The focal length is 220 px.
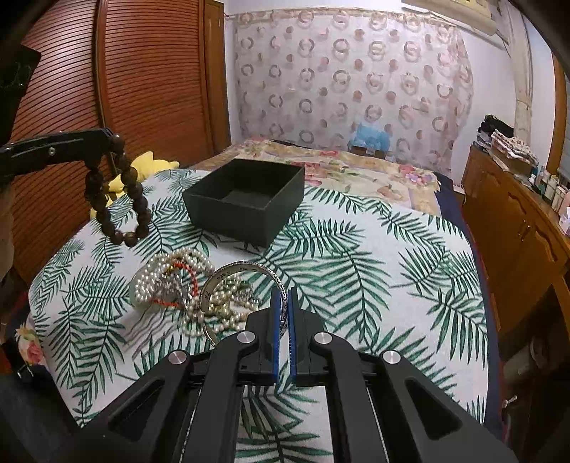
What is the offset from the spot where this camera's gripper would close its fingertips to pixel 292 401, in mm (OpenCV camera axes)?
(6, 86, 6)

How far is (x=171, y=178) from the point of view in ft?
1.479

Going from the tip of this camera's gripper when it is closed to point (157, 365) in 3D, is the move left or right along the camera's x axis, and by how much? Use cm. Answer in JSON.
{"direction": "left", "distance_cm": 4.5}

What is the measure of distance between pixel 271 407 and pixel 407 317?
14.8 cm

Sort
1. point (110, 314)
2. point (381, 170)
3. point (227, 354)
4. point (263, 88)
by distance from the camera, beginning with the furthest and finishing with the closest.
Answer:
point (263, 88), point (381, 170), point (110, 314), point (227, 354)

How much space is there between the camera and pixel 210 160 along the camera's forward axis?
3.866 ft

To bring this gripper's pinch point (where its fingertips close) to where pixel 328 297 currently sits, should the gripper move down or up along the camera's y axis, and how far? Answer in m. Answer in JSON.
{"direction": "down", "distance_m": 0.020}

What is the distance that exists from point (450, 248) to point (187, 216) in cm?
40.2

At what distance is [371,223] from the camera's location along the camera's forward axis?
293mm

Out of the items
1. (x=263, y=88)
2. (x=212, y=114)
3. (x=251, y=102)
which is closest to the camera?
(x=212, y=114)

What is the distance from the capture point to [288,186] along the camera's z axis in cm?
26.9

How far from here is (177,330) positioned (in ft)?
0.593

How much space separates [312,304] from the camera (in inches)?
7.99

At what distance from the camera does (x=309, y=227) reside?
0.291 meters

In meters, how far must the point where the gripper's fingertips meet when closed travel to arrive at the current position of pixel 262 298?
0.087

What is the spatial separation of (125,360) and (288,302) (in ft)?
0.600

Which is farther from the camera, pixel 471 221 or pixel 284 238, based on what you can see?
pixel 471 221

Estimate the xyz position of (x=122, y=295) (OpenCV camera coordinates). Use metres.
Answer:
(-0.195, 0.067, 0.207)

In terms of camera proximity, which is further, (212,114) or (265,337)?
(212,114)

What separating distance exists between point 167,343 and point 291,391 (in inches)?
4.71

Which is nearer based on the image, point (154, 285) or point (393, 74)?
point (154, 285)

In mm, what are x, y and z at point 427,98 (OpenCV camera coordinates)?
(1230, -1220, 1280)

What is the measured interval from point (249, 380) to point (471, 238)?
104.8cm

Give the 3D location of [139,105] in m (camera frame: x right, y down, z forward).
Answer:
(-0.701, -0.657, 0.742)

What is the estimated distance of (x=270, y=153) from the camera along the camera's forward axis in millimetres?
1342

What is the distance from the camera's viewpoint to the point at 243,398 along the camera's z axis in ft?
0.447

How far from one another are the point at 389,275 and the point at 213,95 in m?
1.503
